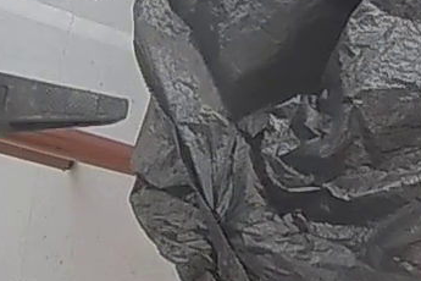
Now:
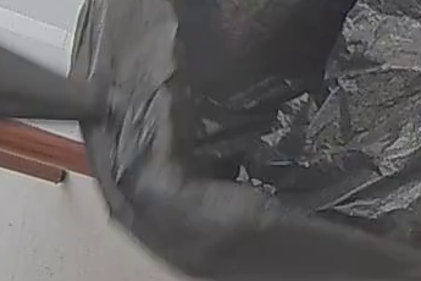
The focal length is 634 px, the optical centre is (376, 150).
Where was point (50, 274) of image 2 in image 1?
[60, 260]
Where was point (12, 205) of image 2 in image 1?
[20, 191]
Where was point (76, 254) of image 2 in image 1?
[85, 241]
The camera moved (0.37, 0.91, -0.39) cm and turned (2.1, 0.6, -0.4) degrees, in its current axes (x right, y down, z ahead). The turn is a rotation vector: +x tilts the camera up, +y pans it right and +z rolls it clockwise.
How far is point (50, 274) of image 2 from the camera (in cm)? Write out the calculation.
Same point in image 1: (60, 260)
Lens distortion: too large to triangulate
Estimated depth ≈ 87.0 cm
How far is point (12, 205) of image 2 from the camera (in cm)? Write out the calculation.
Same point in image 1: (20, 191)
Lens distortion: too large to triangulate
Estimated depth ≈ 99.7 cm
